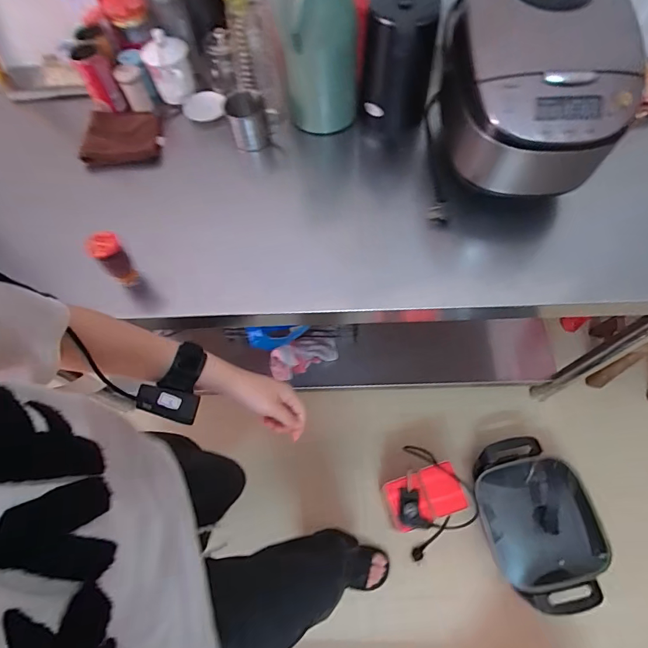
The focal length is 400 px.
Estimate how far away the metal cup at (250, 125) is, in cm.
80.3
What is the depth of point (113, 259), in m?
0.620
